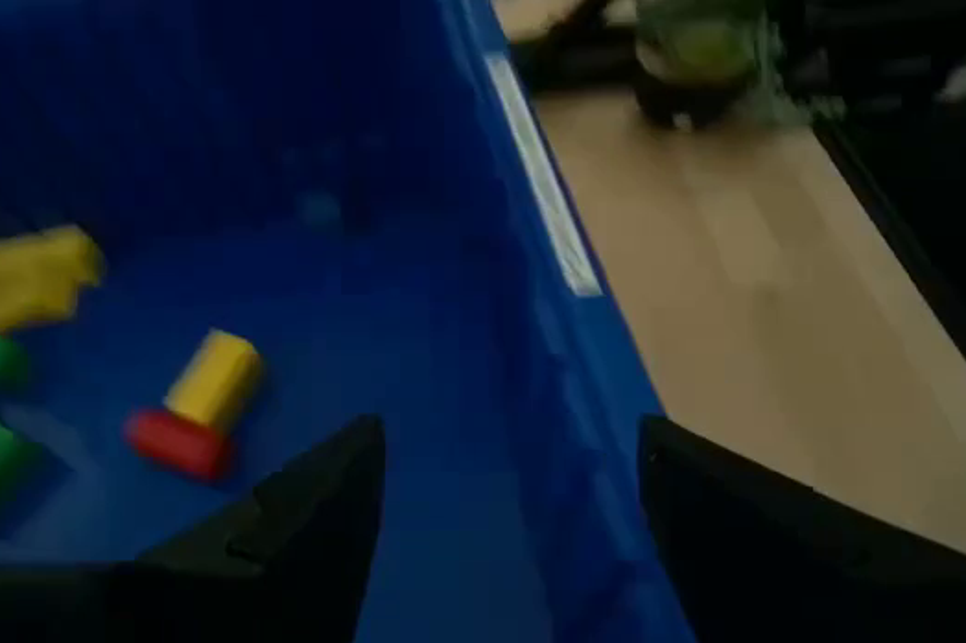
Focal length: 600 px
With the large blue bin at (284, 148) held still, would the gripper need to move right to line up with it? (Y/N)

N

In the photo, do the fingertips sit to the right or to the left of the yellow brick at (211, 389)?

right

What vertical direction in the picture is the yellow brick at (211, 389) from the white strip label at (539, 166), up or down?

down

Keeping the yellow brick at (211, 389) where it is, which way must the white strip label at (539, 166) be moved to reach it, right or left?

left

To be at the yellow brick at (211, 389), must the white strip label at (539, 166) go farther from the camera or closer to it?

farther

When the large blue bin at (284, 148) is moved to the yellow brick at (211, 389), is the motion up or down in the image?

down

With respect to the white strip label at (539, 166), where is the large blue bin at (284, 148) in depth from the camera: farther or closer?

farther

